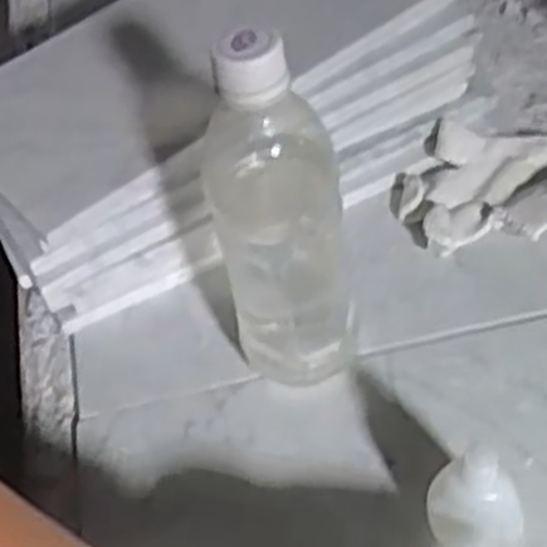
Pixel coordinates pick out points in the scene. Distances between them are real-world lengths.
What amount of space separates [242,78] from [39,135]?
21.4cm

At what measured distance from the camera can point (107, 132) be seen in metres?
0.576

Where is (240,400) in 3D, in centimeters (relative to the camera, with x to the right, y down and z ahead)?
(-1.8, 7.1, 54.1)

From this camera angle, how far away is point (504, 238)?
0.585m

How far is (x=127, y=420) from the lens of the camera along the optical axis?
543 millimetres

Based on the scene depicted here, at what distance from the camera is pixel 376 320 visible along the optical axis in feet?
1.849

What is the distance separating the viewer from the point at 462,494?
1.392 ft

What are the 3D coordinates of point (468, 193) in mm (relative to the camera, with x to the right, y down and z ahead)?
(123, -51, 619)

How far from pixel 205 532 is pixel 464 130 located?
306 mm

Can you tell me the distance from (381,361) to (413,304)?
4.2cm

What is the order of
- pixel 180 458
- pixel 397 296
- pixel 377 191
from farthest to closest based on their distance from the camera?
pixel 377 191 → pixel 397 296 → pixel 180 458

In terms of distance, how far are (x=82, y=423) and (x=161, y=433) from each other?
4.8cm

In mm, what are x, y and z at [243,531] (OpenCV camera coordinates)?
(-16, 135, 507)

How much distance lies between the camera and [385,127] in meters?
0.626

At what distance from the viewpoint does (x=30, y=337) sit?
2.002 feet

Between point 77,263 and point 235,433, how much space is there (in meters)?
0.134

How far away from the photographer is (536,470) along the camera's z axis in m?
0.488

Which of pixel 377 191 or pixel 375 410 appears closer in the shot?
pixel 375 410

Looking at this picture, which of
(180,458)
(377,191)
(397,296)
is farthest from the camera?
(377,191)

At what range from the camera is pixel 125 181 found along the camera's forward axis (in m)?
0.537

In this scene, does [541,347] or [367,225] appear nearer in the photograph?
[541,347]

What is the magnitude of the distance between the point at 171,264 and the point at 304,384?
0.119 meters

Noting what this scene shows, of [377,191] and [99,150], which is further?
[377,191]
